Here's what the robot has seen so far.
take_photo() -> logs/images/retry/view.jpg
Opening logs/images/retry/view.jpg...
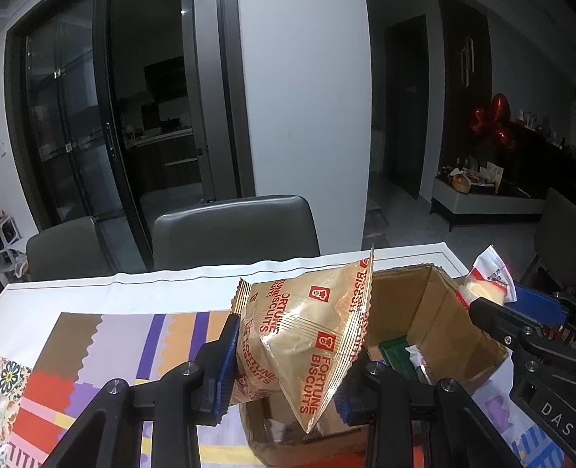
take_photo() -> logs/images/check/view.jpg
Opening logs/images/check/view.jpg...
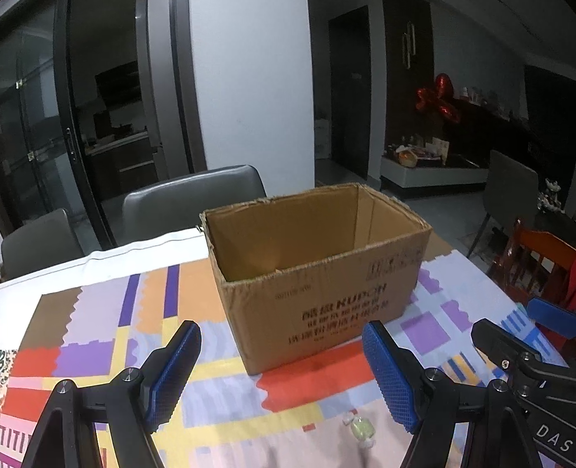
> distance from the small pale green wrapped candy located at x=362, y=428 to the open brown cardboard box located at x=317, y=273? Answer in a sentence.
I'd say 17.5 cm.
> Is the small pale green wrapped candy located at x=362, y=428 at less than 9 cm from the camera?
no
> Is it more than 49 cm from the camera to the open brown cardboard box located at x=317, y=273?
no
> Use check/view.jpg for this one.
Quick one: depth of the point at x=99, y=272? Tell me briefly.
45.7 cm.
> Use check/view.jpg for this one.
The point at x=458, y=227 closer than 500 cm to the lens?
yes
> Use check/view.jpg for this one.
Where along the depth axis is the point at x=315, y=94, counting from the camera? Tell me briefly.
Close to 319.4 cm.
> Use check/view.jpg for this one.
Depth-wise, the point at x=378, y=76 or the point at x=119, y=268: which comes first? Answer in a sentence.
The point at x=119, y=268 is nearer the lens.
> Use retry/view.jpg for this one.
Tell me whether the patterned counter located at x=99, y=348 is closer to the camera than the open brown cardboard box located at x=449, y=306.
no
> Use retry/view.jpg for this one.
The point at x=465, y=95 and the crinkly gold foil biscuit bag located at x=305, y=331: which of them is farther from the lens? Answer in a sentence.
The point at x=465, y=95 is the more distant one.
